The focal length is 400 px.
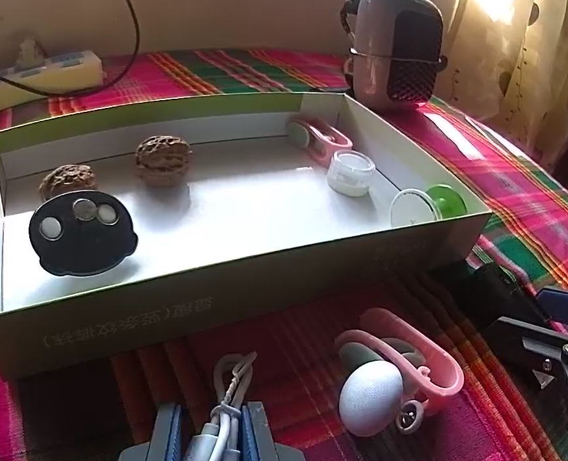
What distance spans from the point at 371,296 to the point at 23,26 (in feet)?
1.552

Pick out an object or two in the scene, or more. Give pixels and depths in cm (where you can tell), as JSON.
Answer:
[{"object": "white cable", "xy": [220, 456]}, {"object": "box", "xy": [105, 349], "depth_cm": 12.3}]

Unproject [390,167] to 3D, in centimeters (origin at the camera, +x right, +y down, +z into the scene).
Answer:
(7.3, -4.4, 26.5)

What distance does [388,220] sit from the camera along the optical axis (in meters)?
0.230

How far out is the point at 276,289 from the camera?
148 millimetres

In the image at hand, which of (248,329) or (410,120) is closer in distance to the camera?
(248,329)

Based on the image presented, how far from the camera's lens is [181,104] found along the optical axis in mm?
234

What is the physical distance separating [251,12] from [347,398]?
0.539 metres

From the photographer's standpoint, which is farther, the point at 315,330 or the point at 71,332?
the point at 315,330

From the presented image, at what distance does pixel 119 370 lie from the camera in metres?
0.125

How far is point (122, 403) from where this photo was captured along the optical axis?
0.116 meters

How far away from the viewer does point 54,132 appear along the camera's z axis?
0.200 metres

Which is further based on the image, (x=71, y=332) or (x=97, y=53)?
(x=97, y=53)

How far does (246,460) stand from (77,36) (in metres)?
0.502

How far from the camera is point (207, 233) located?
0.624ft

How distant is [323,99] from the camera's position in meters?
0.284

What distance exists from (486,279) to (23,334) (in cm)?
19.7

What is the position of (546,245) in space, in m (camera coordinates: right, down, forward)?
(0.205, 0.000, 0.265)
